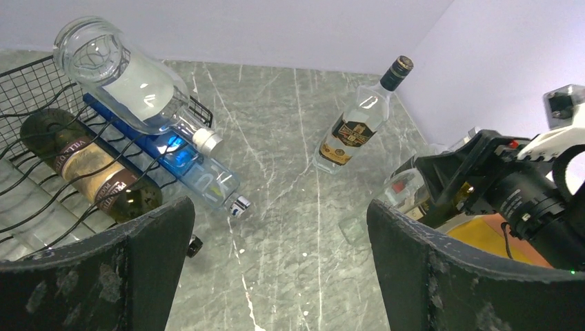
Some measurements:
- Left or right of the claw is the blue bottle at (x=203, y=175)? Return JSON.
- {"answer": "left"}
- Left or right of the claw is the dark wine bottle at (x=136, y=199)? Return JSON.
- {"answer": "left"}
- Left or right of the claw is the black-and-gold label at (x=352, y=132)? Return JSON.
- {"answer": "right"}
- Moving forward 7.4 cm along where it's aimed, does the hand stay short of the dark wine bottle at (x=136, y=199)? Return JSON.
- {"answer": true}
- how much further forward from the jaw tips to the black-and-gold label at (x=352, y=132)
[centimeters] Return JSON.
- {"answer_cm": 31.0}
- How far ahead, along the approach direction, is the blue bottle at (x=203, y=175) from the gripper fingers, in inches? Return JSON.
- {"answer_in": 7.6}
